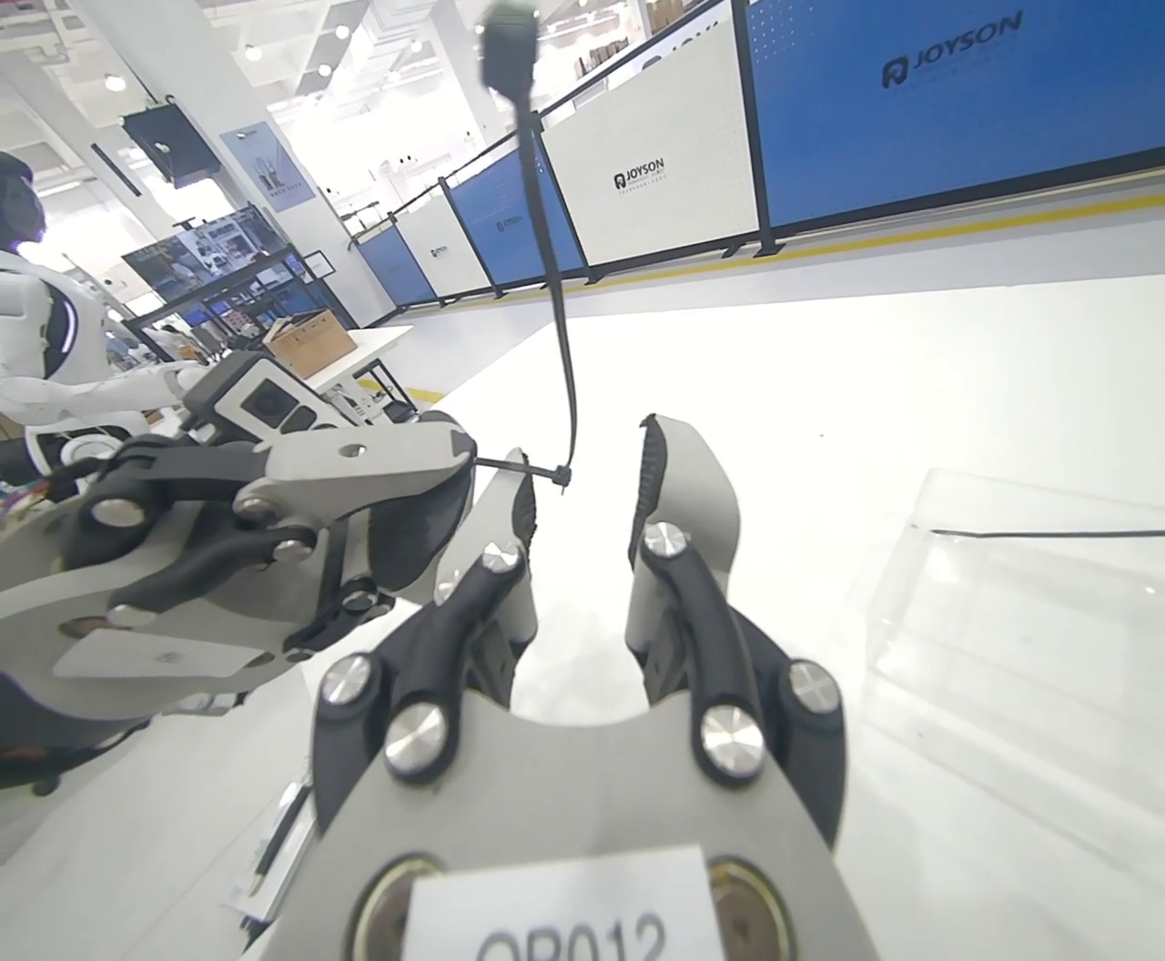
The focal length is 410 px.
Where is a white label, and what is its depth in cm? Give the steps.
Location: (644, 905)
Endpoints: (410, 903), (712, 903)
Span in pixels = 712 - 410 = 302 px
Real span ≈ 3.2 cm
Distance from the camera = focal length × real span / span in pixels = 410 × 3.2 / 302 = 4.3 cm
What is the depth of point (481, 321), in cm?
329.0
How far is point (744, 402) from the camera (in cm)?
36.2
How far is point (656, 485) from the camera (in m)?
0.10
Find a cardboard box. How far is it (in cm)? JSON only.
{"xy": [309, 341], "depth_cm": 142.4}
